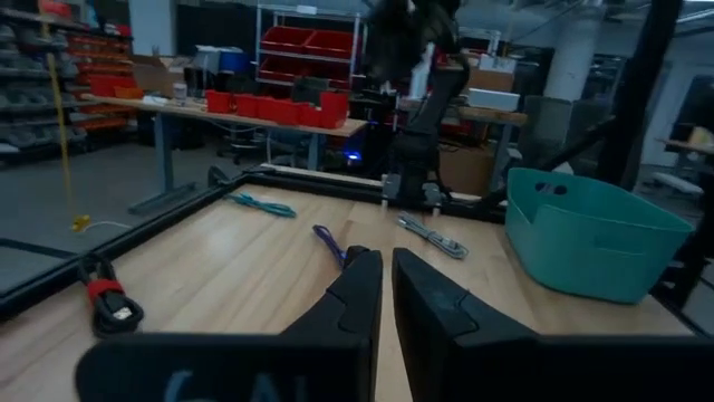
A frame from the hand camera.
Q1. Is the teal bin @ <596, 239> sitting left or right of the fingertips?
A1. Right, judging by the image.

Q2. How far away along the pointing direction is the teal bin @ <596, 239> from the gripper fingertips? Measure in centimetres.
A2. 31.5 centimetres forward.

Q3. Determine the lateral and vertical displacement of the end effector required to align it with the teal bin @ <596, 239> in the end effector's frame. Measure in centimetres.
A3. It's 28.8 centimetres right and 14.1 centimetres down in the gripper's frame.

